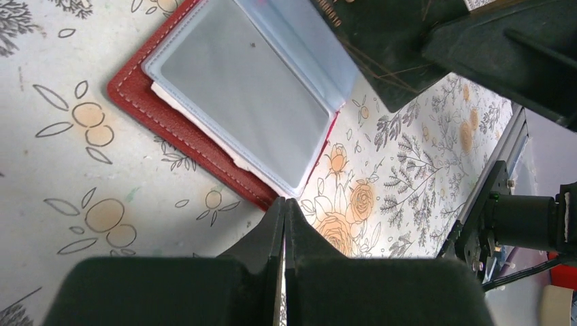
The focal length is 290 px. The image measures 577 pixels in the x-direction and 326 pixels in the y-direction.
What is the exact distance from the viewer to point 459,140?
13.18 inches

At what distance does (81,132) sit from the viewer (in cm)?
10.2

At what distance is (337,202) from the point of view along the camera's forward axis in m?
0.191

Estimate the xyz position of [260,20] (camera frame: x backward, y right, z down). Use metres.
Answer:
(-0.145, -0.015, -0.073)

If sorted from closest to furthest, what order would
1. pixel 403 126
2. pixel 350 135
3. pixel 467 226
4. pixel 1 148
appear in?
pixel 1 148, pixel 350 135, pixel 403 126, pixel 467 226

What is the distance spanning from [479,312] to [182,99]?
11.6 cm

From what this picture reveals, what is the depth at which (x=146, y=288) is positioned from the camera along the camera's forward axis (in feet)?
0.101

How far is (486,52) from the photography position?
0.135 m

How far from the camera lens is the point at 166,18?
0.123m

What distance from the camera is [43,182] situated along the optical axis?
0.095 meters

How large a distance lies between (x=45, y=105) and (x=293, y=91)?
0.105 meters

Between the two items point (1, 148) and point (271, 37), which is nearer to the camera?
point (1, 148)

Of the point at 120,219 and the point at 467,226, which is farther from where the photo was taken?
the point at 467,226

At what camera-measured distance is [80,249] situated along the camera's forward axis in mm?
101

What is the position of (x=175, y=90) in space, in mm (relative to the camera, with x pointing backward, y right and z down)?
(-115, -45, -30)

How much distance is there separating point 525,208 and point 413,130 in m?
0.190

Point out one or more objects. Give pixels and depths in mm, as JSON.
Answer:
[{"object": "card holder", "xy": [197, 147], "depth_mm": 125}]

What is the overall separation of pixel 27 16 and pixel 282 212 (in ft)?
0.357
